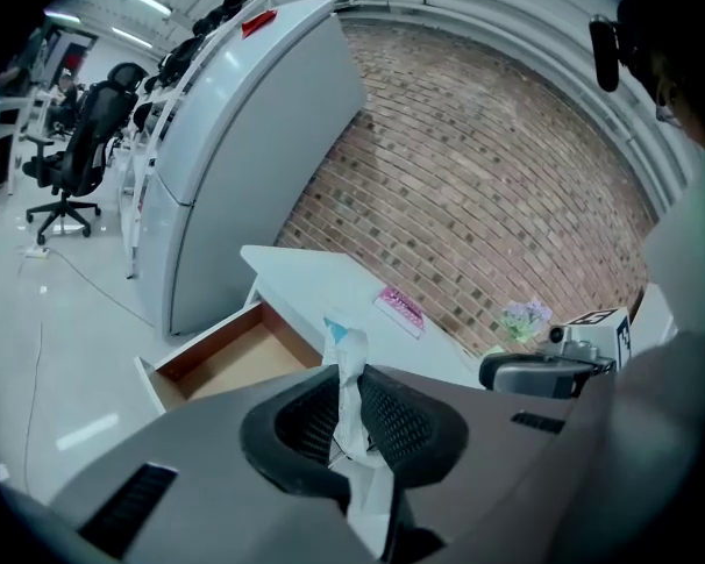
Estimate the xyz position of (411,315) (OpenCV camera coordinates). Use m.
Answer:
(0.182, 0.104, 0.525)

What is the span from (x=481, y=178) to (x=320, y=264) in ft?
2.824

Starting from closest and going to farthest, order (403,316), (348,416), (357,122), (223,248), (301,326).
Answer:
(348,416), (301,326), (403,316), (223,248), (357,122)

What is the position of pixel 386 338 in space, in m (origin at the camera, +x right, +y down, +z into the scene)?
(0.077, 0.128, 0.380)

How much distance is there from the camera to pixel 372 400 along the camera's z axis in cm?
8.7

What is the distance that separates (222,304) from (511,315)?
134.1cm

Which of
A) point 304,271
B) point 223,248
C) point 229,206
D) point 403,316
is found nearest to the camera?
point 304,271

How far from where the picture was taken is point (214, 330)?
317 mm

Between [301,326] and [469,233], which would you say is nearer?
[301,326]

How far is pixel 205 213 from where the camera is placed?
1.619 ft

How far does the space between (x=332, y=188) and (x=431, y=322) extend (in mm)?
858

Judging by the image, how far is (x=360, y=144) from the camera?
807 mm

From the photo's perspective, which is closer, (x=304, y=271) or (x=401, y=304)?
(x=304, y=271)

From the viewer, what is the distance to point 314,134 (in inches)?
25.13

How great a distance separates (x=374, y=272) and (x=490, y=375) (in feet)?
2.555

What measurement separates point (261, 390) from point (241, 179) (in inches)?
28.88

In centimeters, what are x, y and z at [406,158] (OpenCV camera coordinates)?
(27.4, -61.9, 75.6)

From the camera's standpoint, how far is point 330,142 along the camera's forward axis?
2.467 feet

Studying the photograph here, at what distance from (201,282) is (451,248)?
117.3 centimetres

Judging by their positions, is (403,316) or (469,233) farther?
(469,233)

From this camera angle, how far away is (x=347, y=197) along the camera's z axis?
0.868m

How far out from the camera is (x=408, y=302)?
64.7 centimetres

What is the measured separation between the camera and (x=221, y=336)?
0.350 metres
